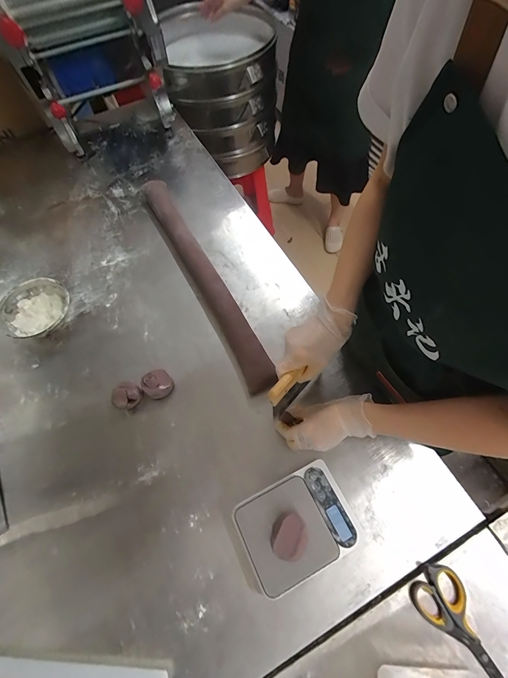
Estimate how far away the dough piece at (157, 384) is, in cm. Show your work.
Edges: (140, 385), (174, 385)
Real size: about 6.7 cm
Size in the image = 174 - 140 = 34 px
Focal length: about 300 px
Distance from the camera = focal length * real size / size in the image = 300 * 6.7 / 34 = 59.1 cm
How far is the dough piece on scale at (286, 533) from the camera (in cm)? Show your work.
Edges: (288, 511), (288, 561)
Real size: about 7.5 cm
Size in the image = 561 - 511 = 50 px
Distance from the camera = focal length * real size / size in the image = 300 * 7.5 / 50 = 45.0 cm
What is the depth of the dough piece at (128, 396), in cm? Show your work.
Edges: (111, 396), (142, 396)
Real size: about 6.1 cm
Size in the image = 142 - 111 = 31 px
Distance from the camera = focal length * real size / size in the image = 300 * 6.1 / 31 = 59.0 cm
